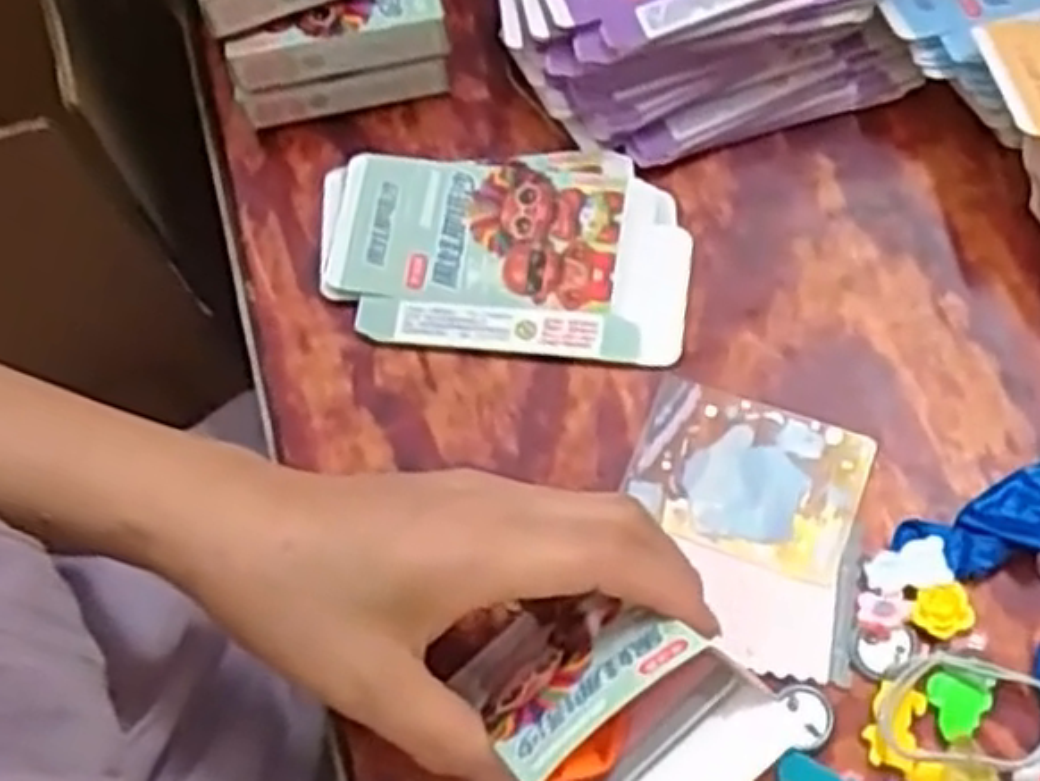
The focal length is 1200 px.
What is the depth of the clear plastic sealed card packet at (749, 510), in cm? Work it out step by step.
Edges: (620, 485), (856, 559)
Real size ≈ 9.4 cm
Size in the image = √((856 − 620)² + (559 − 485)²) = 247 px
Depth = focal length × real size ÷ size in the image = 1200 × 9.4 ÷ 247 = 45.7 cm
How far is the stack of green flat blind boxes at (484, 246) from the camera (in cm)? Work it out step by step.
Edges: (320, 226), (693, 260)
Real size ≈ 15.8 cm
Size in the image = √((693 − 320)² + (260 − 226)²) = 375 px
Depth = focal length × real size ÷ size in the image = 1200 × 15.8 ÷ 375 = 50.6 cm
